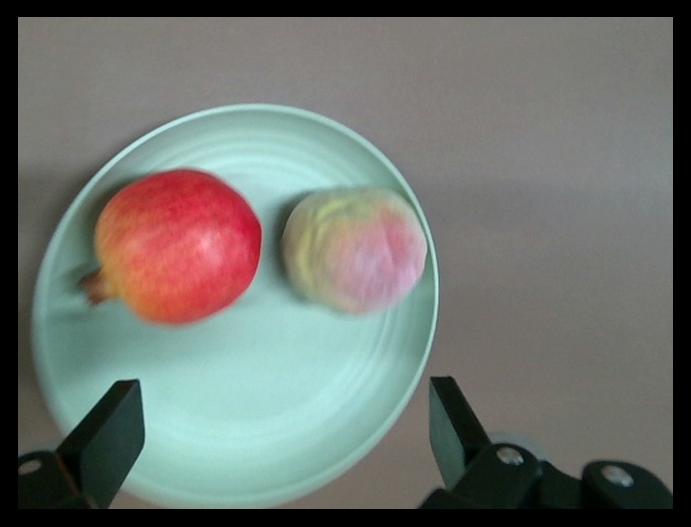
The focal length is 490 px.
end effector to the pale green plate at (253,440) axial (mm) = 116
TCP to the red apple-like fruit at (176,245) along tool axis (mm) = 60
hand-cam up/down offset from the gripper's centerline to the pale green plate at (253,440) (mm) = down 93
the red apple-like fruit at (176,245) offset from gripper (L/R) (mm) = left 52
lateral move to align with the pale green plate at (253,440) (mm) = left 27
